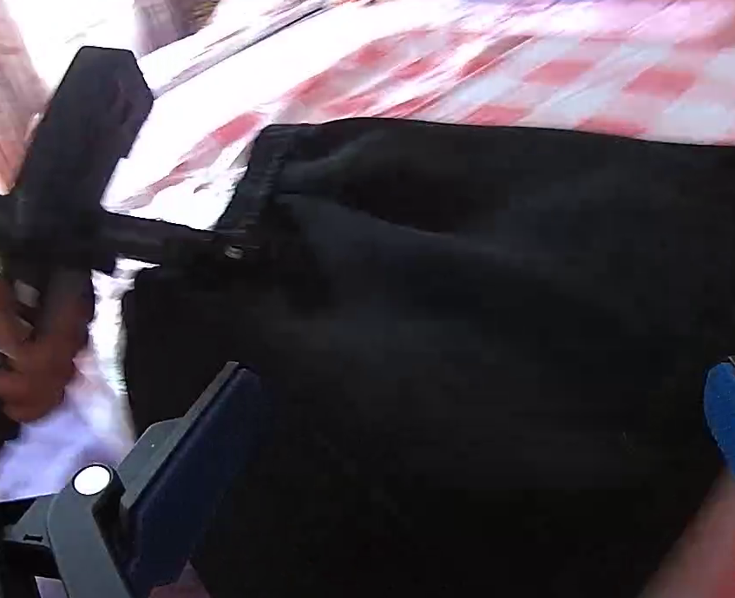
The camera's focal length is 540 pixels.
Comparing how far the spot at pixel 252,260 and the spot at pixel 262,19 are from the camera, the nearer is the spot at pixel 252,260.
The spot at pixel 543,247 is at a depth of 21.4 centimeters.
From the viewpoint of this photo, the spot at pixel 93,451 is 41.5 centimeters away.
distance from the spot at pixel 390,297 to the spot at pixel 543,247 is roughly 6.7 centimeters
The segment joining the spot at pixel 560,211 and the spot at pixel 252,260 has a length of 15.0 centimeters.
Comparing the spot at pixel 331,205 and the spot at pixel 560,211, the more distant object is the spot at pixel 331,205.
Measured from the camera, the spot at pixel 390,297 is 21.9 centimeters away.
